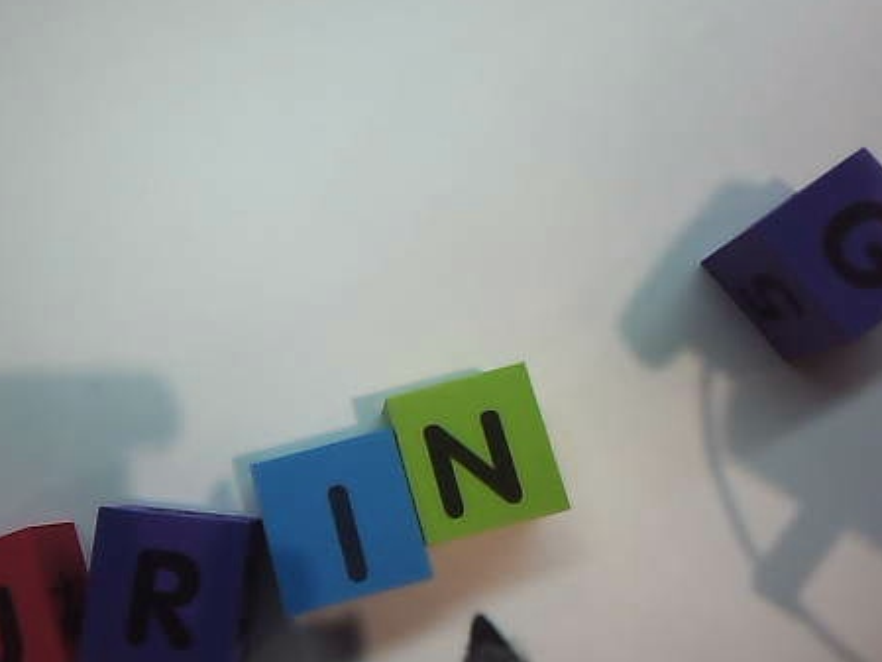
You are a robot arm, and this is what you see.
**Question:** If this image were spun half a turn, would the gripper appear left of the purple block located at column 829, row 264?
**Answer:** no

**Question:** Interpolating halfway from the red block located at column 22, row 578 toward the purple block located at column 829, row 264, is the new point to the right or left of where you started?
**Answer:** right

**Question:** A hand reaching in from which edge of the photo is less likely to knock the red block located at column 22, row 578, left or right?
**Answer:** right

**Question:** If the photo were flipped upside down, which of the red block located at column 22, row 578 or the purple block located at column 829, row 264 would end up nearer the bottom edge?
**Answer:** the purple block

